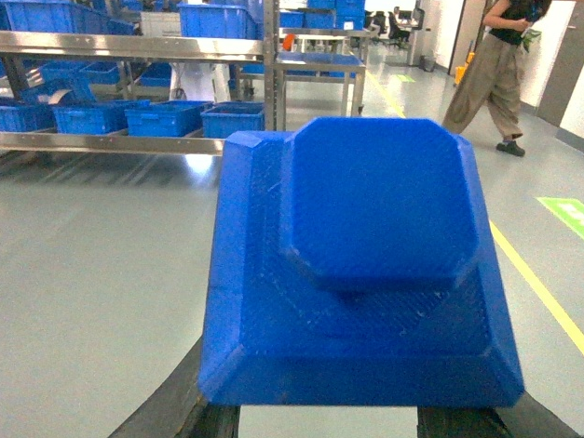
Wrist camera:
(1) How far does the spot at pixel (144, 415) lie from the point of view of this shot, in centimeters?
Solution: The depth is 6.2 cm.
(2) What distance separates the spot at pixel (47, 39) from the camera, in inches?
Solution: Close to 77.9 in.
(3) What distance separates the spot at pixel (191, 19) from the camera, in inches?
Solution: The spot at pixel (191, 19) sits about 76.2 in away.
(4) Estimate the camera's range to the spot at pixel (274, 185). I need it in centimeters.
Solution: 6.9 cm.
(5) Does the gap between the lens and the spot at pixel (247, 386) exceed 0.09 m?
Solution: No.
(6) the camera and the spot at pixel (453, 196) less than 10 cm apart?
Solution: Yes.
